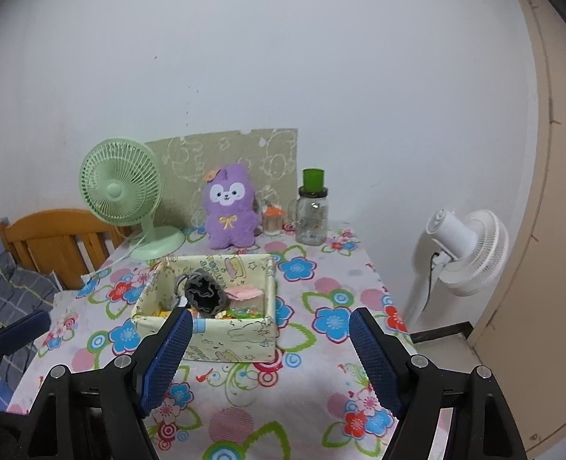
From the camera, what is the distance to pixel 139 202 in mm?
485

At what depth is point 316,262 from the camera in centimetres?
55.9

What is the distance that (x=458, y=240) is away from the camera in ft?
1.925

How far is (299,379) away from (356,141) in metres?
0.610

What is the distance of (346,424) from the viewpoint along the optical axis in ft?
0.752

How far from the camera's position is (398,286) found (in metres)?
0.888

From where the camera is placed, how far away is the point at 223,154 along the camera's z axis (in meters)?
0.654

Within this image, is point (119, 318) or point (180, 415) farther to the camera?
point (119, 318)

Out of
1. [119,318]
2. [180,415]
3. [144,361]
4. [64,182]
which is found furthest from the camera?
[64,182]

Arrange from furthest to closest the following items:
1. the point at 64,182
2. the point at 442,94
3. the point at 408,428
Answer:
the point at 64,182
the point at 442,94
the point at 408,428

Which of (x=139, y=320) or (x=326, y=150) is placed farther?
(x=326, y=150)

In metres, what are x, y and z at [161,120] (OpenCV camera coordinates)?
(-0.338, -0.318, 0.593)

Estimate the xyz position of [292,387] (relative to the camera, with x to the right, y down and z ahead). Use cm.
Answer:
(1.5, 21.3, 28.5)

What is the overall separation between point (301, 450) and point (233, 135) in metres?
0.691

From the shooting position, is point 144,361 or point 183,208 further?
point 183,208

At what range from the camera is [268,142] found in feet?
2.121

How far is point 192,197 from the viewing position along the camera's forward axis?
0.702 m

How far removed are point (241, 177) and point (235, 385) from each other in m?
0.503

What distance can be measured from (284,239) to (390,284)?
0.504 metres

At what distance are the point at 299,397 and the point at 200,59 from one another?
2.529ft

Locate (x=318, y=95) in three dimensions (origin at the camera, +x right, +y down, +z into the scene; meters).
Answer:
(0.098, -0.365, 0.592)

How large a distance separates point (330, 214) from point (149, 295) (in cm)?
56.6

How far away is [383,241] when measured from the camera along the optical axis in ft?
2.605
